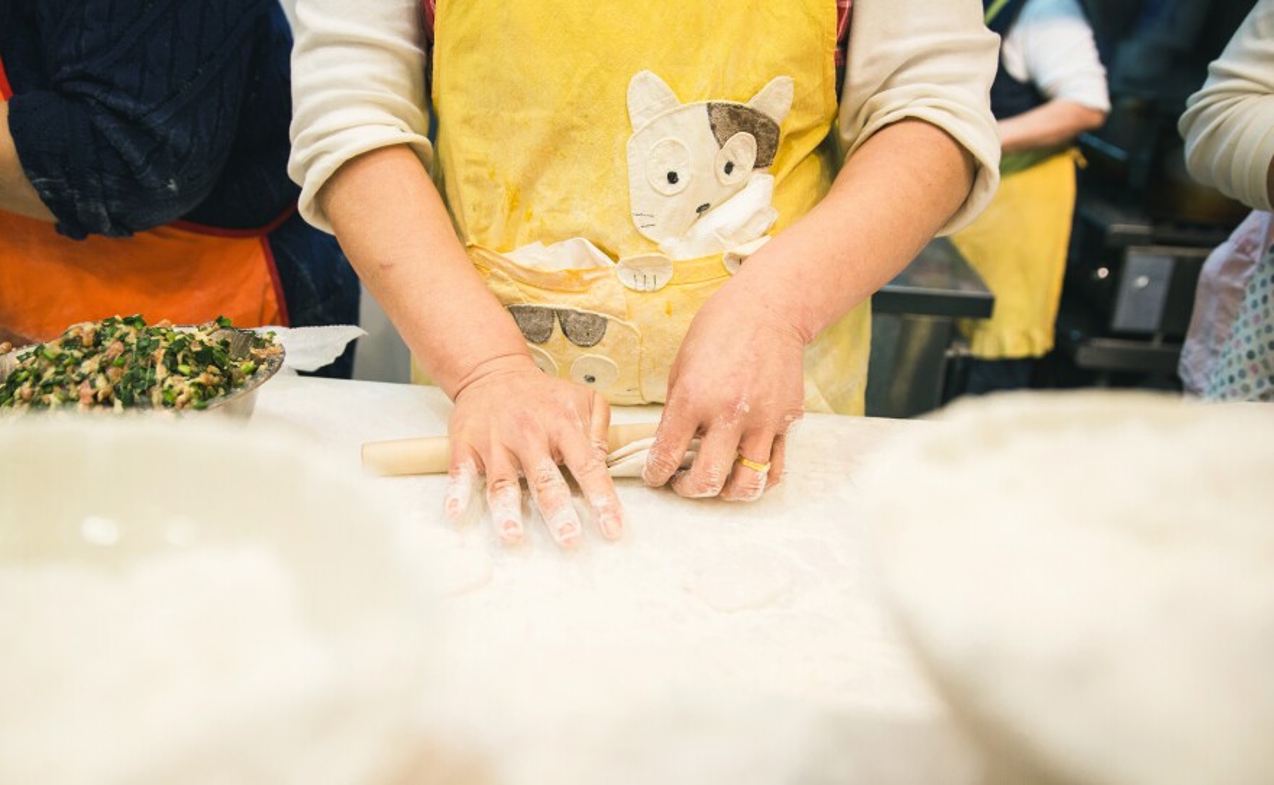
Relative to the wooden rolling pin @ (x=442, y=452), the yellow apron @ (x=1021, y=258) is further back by one thousand two hundred thirty-five millimetres.
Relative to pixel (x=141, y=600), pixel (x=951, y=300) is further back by one thousand forty-two millimetres.
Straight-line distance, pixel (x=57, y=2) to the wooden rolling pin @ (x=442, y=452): five hundred sixty-three millimetres.
